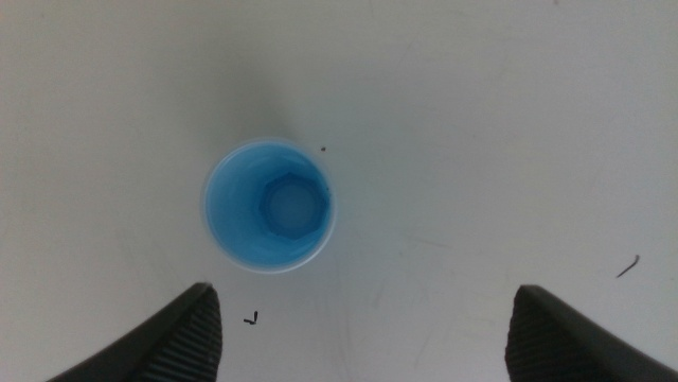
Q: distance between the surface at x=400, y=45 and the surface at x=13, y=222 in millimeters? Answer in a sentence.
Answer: That's roughly 298 millimetres.
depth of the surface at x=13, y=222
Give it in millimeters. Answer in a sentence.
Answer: The surface at x=13, y=222 sits about 337 millimetres away.
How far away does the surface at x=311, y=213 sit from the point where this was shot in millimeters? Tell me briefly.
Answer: About 322 millimetres from the camera.
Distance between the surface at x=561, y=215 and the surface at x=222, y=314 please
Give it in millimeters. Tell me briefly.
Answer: roughly 236 millimetres
